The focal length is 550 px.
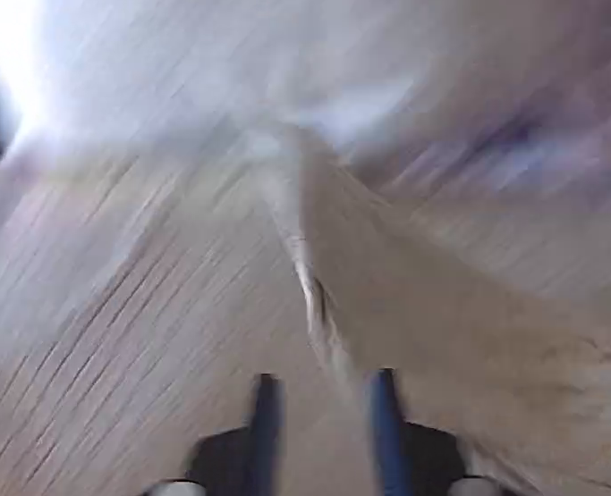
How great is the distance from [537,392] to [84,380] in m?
0.218

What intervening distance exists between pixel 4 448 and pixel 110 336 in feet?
0.285

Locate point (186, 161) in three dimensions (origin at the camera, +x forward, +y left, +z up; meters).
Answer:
(0.391, 0.086, 0.063)

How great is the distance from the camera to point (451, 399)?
0.654 feet

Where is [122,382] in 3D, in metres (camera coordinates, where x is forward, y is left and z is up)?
(0.260, 0.092, -0.067)

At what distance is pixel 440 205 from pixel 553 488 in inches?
6.63

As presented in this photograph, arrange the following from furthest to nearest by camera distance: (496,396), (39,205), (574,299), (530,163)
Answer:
(39,205)
(530,163)
(574,299)
(496,396)

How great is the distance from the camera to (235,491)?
81 mm

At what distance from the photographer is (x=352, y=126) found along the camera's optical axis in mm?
299

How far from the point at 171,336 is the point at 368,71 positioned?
0.167 metres

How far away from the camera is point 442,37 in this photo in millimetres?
243

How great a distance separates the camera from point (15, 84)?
41.0 centimetres

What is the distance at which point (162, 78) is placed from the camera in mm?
325

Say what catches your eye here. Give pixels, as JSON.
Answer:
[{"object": "sweater", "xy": [327, 297]}]

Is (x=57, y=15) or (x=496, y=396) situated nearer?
(x=496, y=396)

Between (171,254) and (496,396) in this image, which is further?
(171,254)

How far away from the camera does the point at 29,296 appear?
0.347 m

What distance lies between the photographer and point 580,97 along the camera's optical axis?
0.844 ft
